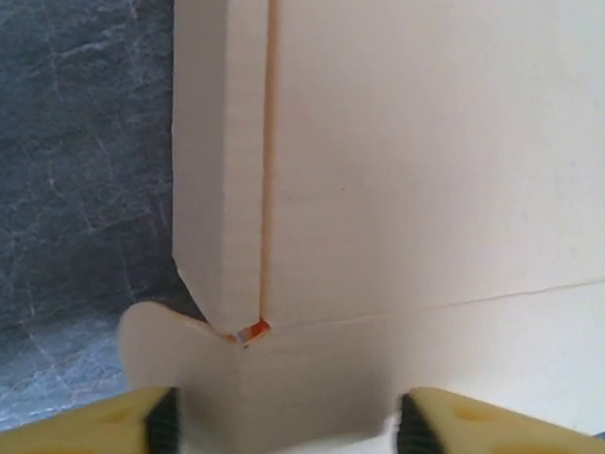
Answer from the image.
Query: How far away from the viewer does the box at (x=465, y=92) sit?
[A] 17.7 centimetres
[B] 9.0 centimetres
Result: [B]
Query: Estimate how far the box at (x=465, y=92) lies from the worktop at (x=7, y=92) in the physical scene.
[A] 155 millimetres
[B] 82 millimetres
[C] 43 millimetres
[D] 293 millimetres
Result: [B]
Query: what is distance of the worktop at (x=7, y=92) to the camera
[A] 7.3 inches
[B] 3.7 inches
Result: [B]
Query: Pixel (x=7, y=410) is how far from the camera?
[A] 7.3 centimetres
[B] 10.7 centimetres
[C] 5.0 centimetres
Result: [B]
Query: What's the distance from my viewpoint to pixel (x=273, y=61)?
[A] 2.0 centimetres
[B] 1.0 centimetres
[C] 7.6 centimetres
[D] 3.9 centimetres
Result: [C]
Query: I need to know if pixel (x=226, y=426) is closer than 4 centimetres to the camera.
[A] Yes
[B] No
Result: [B]
